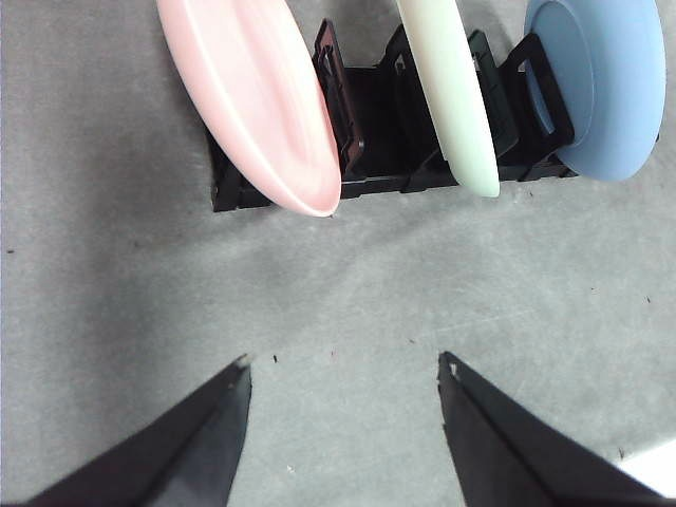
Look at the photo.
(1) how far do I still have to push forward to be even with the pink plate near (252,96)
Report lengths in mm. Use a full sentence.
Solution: Along where the gripper points, the separation between its tips and the pink plate near (252,96) is 220 millimetres.
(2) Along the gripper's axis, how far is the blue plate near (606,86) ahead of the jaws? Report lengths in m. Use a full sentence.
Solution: Along the gripper's pointing direction, the blue plate near (606,86) lies ahead of the fingertips by 0.269 metres.
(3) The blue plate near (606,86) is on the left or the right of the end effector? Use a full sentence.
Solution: In the photo, the blue plate near (606,86) is found to the right of the gripper.
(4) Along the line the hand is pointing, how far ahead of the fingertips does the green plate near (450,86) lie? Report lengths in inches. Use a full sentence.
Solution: Counting only the direction the gripper points, the green plate near (450,86) is ahead of the jaw tips by 7.5 inches.
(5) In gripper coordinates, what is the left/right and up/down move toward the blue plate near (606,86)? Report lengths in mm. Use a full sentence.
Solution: The alignment correction needed for the blue plate near (606,86) in the end effector's frame is 190 millimetres right and 63 millimetres up.
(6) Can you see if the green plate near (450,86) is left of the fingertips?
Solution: No
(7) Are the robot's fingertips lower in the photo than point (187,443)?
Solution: No.
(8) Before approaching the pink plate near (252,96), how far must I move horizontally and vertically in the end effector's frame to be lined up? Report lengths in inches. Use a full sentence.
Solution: Aligning the claw with the pink plate near (252,96) in the gripper's own frame takes 2.4 inches left and 2.3 inches up.
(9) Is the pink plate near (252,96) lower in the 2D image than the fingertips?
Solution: No.
